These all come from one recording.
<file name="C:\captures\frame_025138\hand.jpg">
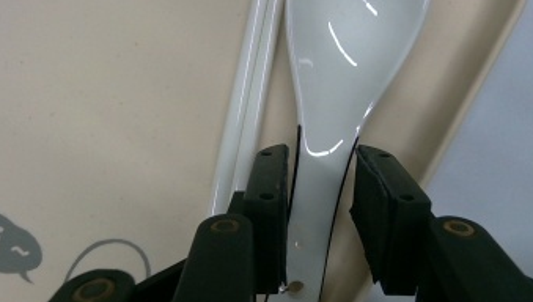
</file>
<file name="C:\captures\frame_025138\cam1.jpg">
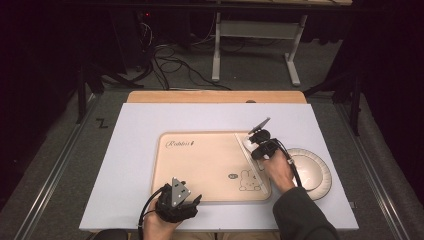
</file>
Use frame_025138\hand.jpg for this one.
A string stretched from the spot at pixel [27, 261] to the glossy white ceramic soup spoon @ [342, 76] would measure 12 centimetres.
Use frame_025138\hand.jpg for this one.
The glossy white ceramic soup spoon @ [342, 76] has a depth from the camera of 10 centimetres.
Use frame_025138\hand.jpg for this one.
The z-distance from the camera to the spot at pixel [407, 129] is 12 centimetres.
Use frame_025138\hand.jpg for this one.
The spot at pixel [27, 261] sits 12 centimetres from the camera.
